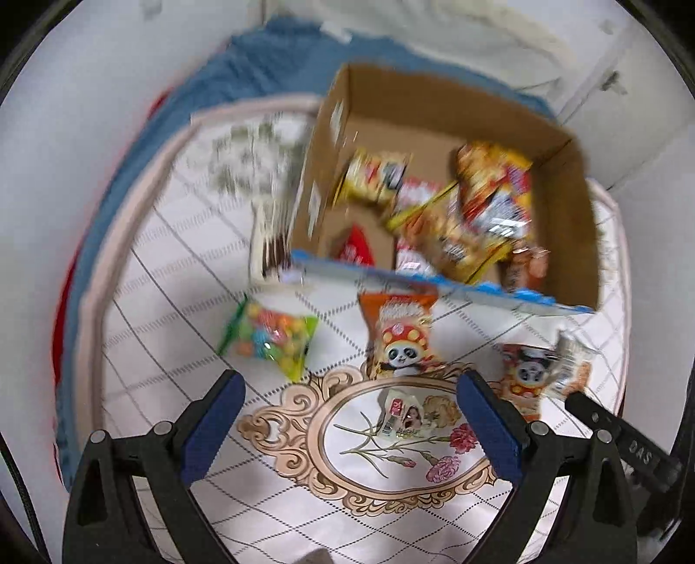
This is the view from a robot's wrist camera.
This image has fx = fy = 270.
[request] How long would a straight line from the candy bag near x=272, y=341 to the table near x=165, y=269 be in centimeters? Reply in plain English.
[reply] From the candy bag near x=272, y=341 to the table near x=165, y=269 it is 14.8 cm.
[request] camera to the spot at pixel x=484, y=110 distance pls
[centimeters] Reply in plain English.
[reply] From the lens, the spot at pixel x=484, y=110 is about 25.1 cm away.
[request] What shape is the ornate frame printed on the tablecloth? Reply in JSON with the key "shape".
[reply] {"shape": "oval"}
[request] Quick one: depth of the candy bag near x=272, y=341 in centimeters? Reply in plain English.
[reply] Seen from the camera, the candy bag near x=272, y=341 lies at a depth of 26.4 cm.
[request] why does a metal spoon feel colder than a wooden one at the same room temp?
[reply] Metal conducts heat away from your hand faster than wood does.
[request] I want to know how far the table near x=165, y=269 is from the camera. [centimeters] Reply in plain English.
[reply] Looking through the camera, the table near x=165, y=269 is about 24.7 cm away.
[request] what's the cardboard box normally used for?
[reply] It's used for storing or carrying things.
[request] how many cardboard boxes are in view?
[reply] just one
